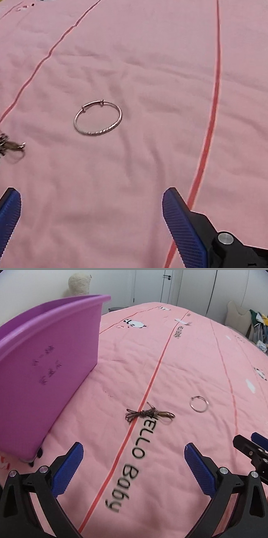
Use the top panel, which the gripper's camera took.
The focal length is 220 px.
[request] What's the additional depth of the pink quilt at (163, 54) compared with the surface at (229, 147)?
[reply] 85mm.
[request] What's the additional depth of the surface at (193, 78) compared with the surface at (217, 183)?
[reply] 74mm.
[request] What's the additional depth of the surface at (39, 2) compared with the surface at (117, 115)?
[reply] 214mm.
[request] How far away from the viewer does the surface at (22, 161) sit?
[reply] 217mm.
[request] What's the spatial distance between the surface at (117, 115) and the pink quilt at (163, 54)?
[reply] 120mm.
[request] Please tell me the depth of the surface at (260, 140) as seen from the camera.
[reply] 211mm.
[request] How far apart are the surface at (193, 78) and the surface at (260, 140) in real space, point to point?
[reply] 110mm.
